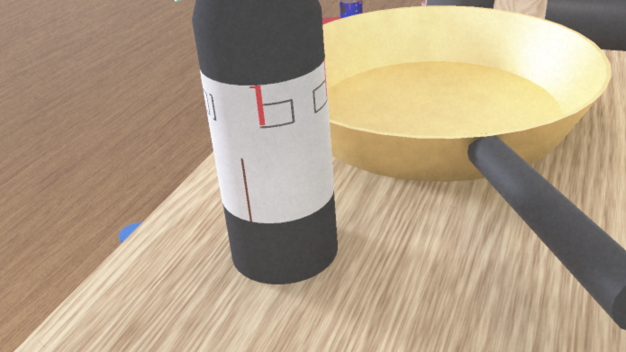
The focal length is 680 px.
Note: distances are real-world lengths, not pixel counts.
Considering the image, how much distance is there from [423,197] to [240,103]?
0.159 meters

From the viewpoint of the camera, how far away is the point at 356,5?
2380 mm

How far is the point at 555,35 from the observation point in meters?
0.531

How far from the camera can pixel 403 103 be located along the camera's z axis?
525 millimetres

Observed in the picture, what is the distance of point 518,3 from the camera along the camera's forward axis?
1.886m

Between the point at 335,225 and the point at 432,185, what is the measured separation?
0.292 feet

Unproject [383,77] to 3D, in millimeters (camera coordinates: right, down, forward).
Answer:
(59, -82, 568)

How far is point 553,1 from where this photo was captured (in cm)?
73.9

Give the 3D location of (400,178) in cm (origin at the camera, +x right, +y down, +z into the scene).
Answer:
(5.7, 0.2, 44.1)

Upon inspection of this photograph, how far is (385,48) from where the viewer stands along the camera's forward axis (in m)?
0.589

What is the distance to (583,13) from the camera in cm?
72.7

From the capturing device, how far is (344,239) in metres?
0.392

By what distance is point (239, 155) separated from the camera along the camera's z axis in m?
0.324

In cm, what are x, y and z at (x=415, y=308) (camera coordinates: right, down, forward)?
(5.1, 6.6, 34.0)
